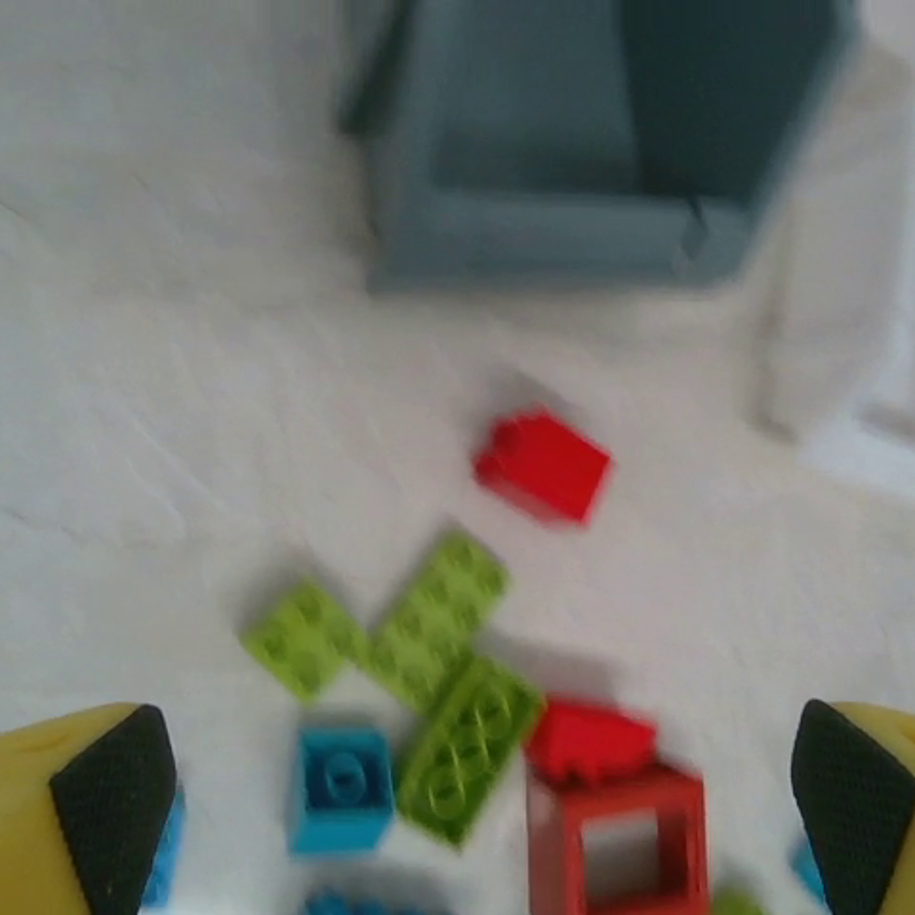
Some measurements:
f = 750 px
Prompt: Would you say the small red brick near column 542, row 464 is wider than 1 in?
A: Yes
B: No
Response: A

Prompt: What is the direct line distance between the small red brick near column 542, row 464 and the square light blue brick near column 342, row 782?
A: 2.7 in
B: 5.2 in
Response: B

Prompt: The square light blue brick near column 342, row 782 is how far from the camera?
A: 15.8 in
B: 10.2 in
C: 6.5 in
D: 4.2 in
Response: B

